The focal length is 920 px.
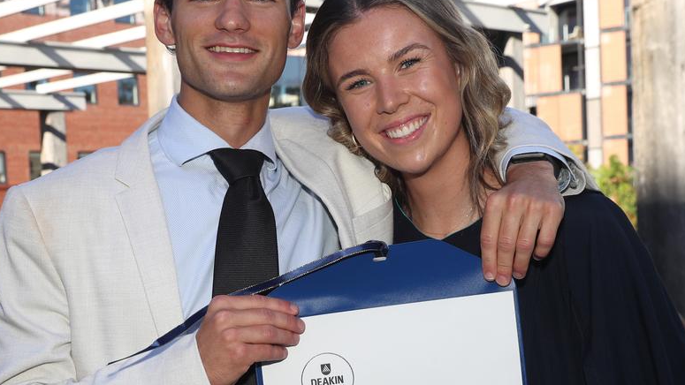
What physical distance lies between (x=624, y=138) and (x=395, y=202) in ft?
134

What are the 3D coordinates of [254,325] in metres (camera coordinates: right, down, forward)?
(-0.15, 0.22, 1.55)

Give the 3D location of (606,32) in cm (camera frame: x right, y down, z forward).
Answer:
(1185, -719, 4171)

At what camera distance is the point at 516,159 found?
6.62 feet

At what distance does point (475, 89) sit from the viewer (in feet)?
6.99

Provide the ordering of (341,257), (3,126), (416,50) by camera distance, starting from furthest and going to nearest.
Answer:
(3,126) → (416,50) → (341,257)

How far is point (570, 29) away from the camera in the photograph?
45429mm

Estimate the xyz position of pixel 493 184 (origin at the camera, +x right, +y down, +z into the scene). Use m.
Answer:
(0.34, -0.02, 2.08)

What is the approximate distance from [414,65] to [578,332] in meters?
0.69

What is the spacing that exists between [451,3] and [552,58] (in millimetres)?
42821

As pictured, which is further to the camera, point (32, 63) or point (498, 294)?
point (32, 63)

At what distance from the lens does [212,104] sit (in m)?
2.15

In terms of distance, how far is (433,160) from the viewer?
80.6 inches

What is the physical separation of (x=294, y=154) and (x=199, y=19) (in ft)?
1.26

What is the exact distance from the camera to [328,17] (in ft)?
7.00

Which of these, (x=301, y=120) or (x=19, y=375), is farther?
(x=301, y=120)

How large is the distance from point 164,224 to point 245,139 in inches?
15.6

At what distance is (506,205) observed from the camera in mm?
1661

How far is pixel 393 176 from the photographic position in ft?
7.49

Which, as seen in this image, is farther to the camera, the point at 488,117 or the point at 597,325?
the point at 488,117

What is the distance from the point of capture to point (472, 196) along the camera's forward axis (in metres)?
2.11

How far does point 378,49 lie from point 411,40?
0.08 metres

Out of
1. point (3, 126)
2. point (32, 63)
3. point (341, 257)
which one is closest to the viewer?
point (341, 257)
